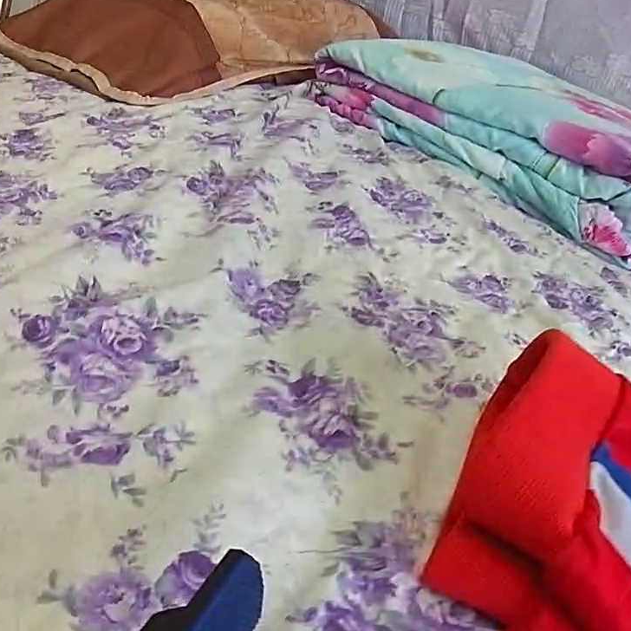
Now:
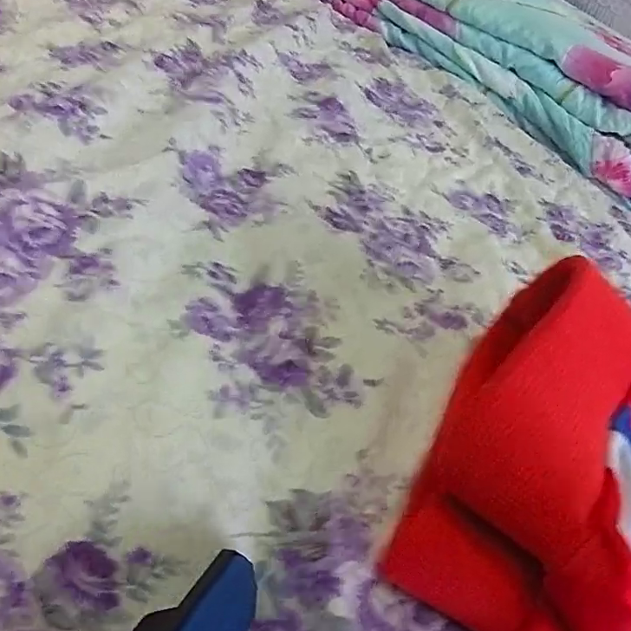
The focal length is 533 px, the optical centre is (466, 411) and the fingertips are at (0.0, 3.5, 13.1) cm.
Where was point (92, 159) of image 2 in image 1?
[153, 278]
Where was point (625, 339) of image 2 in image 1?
[596, 390]
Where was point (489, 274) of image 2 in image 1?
[493, 348]
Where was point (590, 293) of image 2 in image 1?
[564, 357]
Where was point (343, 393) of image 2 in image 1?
[384, 453]
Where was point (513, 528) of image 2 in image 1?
[515, 538]
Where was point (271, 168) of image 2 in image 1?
[302, 277]
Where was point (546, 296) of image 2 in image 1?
[530, 364]
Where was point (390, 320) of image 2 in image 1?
[415, 395]
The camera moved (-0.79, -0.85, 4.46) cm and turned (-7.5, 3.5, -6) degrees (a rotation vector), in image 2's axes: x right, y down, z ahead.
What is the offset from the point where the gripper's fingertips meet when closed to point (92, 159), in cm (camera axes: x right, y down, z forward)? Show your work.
Match in image 1: (153, 278)
Lens distortion: too large to triangulate
Depth by eye ≈ 14.1 cm
Right of the camera ≈ -13.5 cm
Down from the camera ≈ -9.1 cm
From the fingertips = (right, down, depth) - fingertips = (-13.5, -9.1, 14.1) - (0.0, 3.5, 13.1) = (-13.5, -12.6, 1.0) cm
Would closing now pinch that exact spot? no
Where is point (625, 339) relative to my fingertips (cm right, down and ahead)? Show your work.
Match in image 1: (596, 390)
Lens distortion: small
Without the rotation = (596, 390) rotated by (7.5, -3.5, 6) degrees = (568, 332)
Disparity in x = 568 - 625 = -57 px
Pixels from centre = 568 - 466 = 102 px
Depth = (focal length * move right - pixels from centre * move ahead) / disparity = (533 * (-0.79) - 102 * 4.46) / (-57) = (-421.07 - 454.92) / (-57) = -875.99 / (-57) = 15.4 cm
Right of the camera ≈ 4.8 cm
Down from the camera ≈ -2.2 cm
From the fingertips = (right, down, depth) - fingertips = (4.8, -2.2, 15.4) - (0.0, 3.5, 13.1) = (4.8, -5.7, 2.3) cm
Would closing now pinch that exact spot? no
